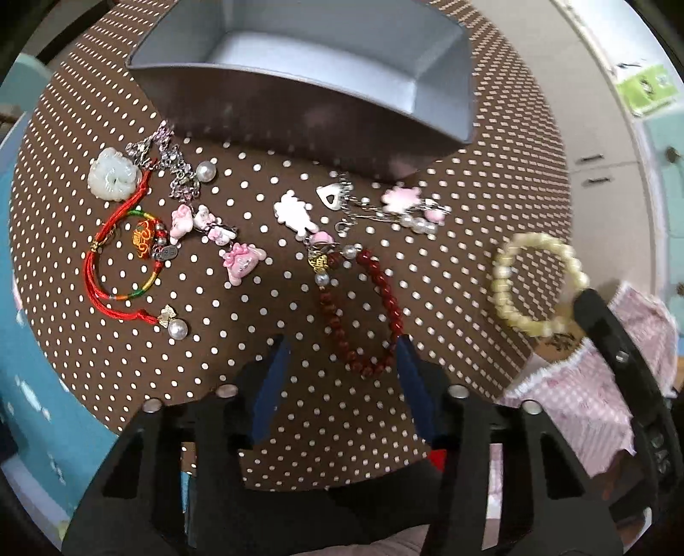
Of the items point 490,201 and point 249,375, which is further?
point 490,201

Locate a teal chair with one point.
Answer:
(25, 385)

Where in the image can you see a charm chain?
[397,201]

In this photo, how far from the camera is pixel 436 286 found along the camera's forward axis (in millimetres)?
184

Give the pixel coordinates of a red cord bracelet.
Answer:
[91,274]

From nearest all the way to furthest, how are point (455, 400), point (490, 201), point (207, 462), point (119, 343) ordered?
1. point (207, 462)
2. point (455, 400)
3. point (119, 343)
4. point (490, 201)

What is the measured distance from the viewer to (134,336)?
133mm

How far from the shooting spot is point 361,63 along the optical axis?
140mm

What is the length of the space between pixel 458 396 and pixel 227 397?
2.67 inches

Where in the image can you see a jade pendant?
[113,179]

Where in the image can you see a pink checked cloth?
[598,385]

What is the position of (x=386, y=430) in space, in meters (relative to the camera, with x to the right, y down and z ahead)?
(0.035, 0.119, 0.177)

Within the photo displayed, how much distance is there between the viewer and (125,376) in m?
0.130

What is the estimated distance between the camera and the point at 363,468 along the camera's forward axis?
0.572 feet

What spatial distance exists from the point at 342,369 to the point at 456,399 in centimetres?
10.9

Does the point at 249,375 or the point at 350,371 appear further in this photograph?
the point at 350,371

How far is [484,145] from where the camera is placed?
20.0 cm

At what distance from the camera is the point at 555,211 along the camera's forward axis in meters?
0.222

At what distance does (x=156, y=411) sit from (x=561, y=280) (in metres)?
0.356

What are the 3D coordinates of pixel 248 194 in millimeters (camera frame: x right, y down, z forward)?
(-56, -50, 147)

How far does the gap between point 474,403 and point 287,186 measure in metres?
0.147

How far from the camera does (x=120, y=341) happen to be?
13.1cm

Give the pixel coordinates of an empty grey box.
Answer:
(273, 116)
